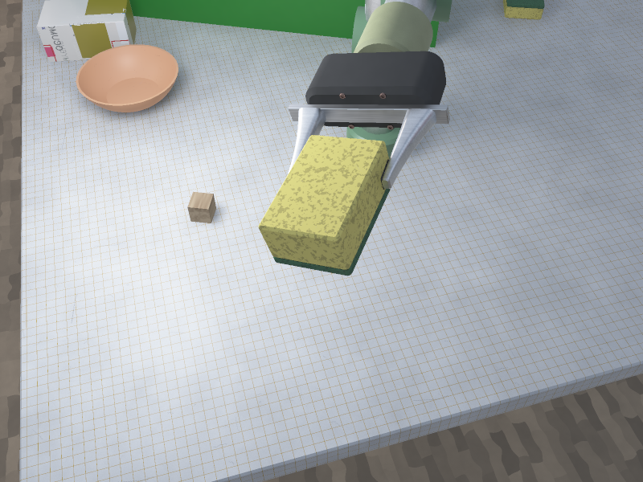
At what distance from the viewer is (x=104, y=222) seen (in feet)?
2.59

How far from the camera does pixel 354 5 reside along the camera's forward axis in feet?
3.23

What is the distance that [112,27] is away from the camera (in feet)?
3.16

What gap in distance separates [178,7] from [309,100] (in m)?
0.60

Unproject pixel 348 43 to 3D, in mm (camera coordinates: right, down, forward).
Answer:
(41, -304, 1022)

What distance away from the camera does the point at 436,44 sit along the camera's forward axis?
101.9 centimetres

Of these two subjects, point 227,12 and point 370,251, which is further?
point 227,12

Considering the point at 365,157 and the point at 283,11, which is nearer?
the point at 365,157

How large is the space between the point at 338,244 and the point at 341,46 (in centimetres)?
65.6

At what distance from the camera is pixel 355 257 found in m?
0.46

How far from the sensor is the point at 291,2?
39.47 inches

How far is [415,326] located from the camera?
27.32 inches

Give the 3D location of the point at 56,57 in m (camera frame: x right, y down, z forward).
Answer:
(-0.395, -0.274, 0.991)

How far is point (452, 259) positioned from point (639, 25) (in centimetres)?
58.6

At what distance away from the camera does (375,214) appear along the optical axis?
48.2cm

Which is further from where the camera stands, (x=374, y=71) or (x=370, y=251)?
(x=370, y=251)

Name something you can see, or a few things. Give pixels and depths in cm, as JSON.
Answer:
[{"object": "bowl", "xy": [128, 77], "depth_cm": 96.2}, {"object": "box", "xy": [84, 27], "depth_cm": 95.9}]

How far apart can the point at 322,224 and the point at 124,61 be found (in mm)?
645
